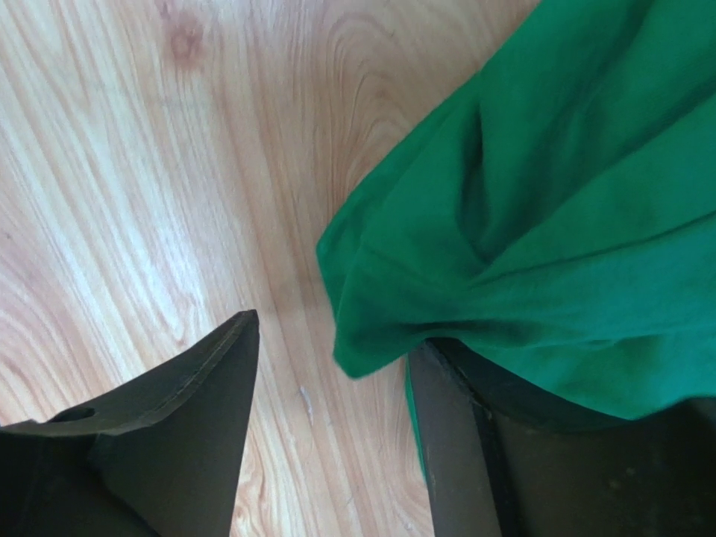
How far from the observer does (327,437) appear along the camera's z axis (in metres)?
0.195

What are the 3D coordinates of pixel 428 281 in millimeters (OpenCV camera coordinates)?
(19, 4, 134)

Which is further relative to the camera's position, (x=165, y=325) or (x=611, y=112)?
(x=165, y=325)

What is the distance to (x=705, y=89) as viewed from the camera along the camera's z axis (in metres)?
0.133

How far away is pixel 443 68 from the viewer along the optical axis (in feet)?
0.471

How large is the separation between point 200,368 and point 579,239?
0.101m

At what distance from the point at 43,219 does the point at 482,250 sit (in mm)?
138

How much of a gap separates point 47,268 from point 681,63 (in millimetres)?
201

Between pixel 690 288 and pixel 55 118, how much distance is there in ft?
0.617

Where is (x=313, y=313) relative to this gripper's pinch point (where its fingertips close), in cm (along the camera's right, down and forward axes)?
(-0.8, 0.0, 2.2)

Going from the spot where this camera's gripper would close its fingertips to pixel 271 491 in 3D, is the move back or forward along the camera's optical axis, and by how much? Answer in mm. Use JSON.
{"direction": "forward", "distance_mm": 54}

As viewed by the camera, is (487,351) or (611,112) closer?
(611,112)

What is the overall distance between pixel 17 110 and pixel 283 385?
0.413ft

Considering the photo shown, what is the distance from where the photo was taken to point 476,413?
0.249 ft

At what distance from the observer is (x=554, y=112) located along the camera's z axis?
13.6cm

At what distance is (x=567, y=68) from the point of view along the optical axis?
0.132 m

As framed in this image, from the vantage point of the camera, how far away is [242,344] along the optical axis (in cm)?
12.3

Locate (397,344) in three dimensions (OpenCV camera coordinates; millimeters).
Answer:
(11, 22, 142)

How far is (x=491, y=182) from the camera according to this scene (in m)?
0.138

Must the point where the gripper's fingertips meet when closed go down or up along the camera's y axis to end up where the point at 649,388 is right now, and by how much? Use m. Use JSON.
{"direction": "down", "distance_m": 0.026}

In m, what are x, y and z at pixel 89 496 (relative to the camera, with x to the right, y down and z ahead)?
(-0.030, 0.026, 0.053)

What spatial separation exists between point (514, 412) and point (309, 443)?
138mm

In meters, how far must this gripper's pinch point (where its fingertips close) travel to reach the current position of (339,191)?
0.042

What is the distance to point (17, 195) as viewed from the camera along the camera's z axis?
146 mm
